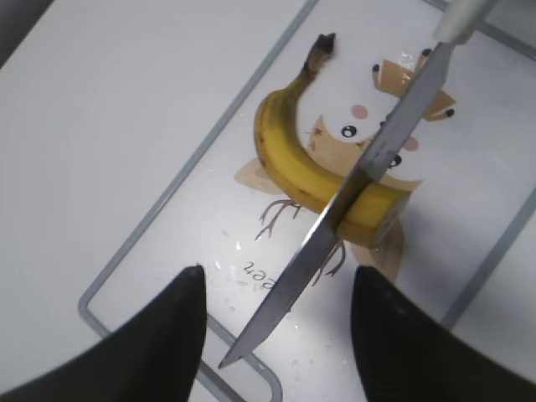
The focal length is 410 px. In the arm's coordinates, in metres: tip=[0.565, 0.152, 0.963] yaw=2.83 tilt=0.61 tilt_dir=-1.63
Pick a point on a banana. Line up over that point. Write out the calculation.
Banana: at (314, 172)
Where the gripper would land: (317, 289)
Offset right in the picture ~ 0.002 m
Offset up in the picture ~ 0.078 m
Picture right, in the arm's axes = (cos(yaw), sin(yaw)) = (cos(2.83), sin(2.83)) = (-0.952, 0.307)
Picture up, in the arm's axes = (-sin(yaw), cos(yaw)) = (-0.307, -0.952)
Move = offset right * picture right + offset up * picture up = 0.002 * (-0.952, 0.307) + 0.078 * (-0.307, -0.952) = (-0.026, -0.074) m
Goal = tip + move = (0.565, 0.152) + (-0.026, -0.074) = (0.539, 0.078) m
Length of the move = sqrt((-0.026)**2 + (-0.074)**2) = 0.078 m
Already lined up (within 0.02 m)? 0.078 >= 0.02, so no
